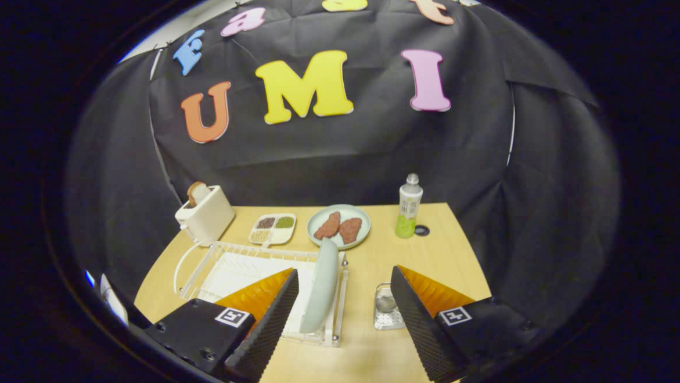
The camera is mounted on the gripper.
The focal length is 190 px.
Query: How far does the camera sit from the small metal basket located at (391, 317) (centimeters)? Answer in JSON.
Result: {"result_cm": 27.4}
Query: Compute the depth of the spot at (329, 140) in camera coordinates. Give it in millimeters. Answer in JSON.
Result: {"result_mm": 690}
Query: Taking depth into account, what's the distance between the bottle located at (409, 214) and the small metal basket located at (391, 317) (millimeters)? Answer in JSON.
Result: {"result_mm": 307}
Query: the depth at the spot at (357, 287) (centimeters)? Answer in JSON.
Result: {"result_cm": 38.5}
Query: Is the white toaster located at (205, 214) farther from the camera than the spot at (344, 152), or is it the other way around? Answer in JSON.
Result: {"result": "spot at (344, 152)"}
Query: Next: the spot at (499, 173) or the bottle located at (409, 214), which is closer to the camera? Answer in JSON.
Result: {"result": "bottle located at (409, 214)"}
